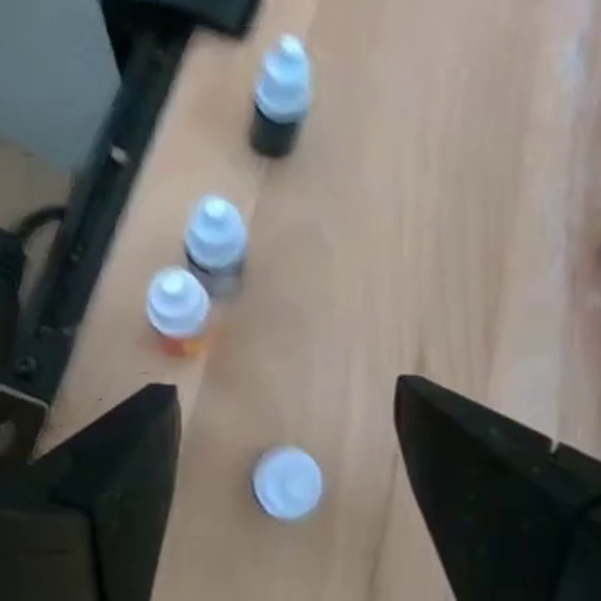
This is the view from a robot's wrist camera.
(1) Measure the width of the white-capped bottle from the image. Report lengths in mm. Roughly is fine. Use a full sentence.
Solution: From the image, the width of the white-capped bottle is estimated at 19 mm.
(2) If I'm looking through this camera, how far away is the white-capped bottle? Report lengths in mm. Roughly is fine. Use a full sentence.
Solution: Seen from the camera, the white-capped bottle lies at a depth of 132 mm.
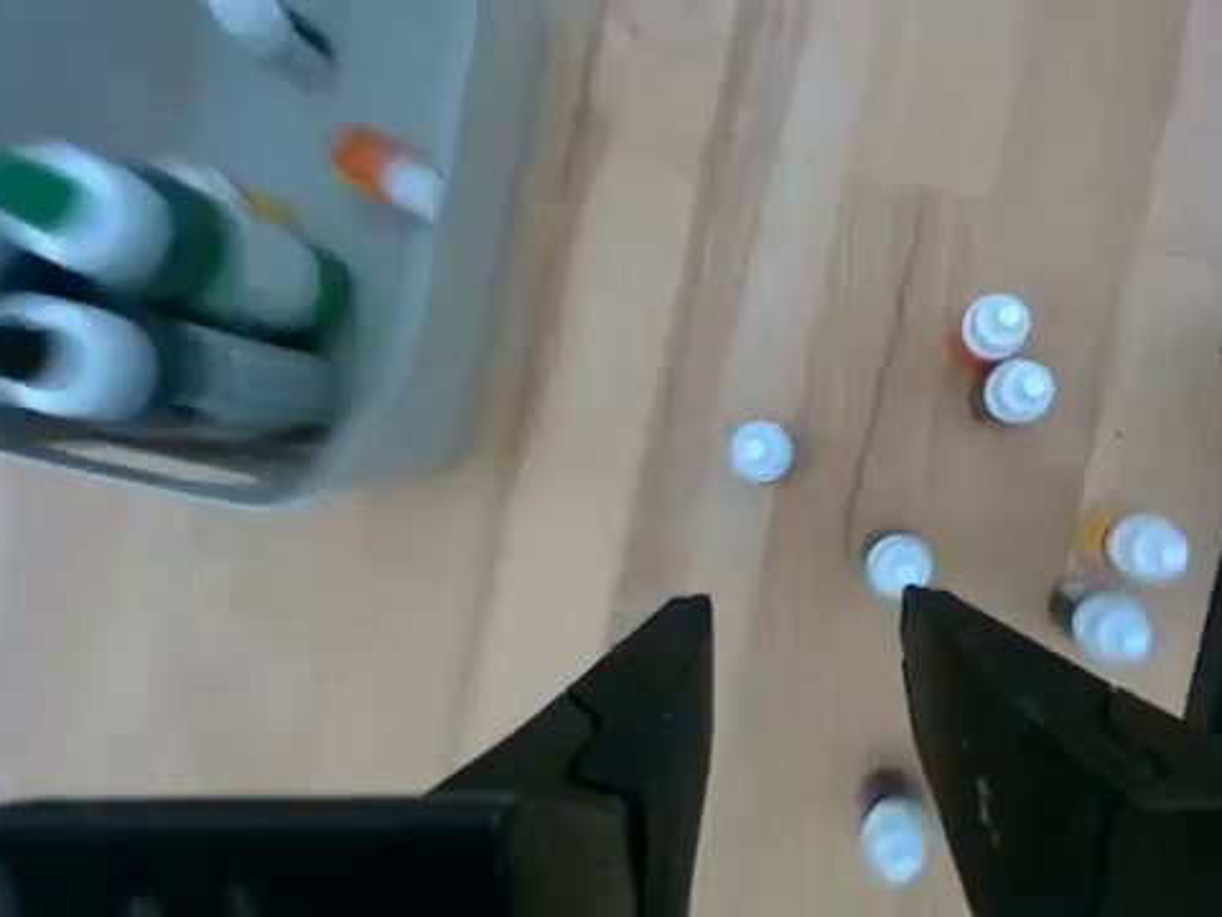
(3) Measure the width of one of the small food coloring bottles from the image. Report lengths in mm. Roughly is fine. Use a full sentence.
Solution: From the image, the width of one of the small food coloring bottles is estimated at 19 mm.
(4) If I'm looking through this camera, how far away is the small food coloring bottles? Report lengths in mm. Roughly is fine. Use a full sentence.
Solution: Seen from the camera, the small food coloring bottles lies at a depth of 227 mm.
